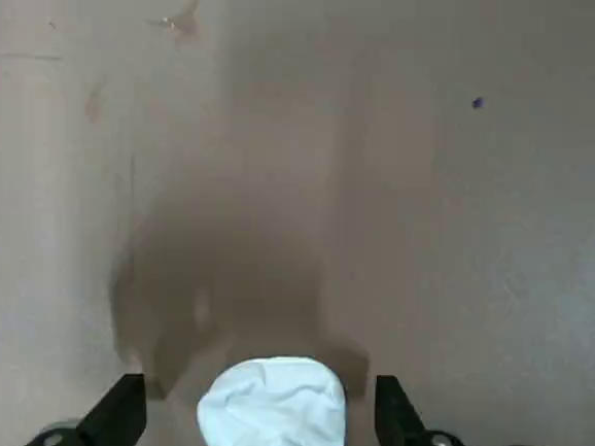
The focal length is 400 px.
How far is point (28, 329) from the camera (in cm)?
14.8
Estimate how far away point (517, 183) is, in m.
0.131
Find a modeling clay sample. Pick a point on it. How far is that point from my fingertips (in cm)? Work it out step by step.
Where the fingertips would meet: at (262, 382), depth ≈ 15.6 cm
Modeling clay sample: at (273, 411), depth ≈ 13.4 cm
Forward = object depth - fingertip depth = 13.4 - 15.6 = -2.2 cm
Right of the fingertips ≈ 0.5 cm
Down from the fingertips ≈ 0.3 cm
Distance = √(forward² + right² + down²) = √((-2.2)² + 0.5² + 0.3²) = 2.3 cm
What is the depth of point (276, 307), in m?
0.143
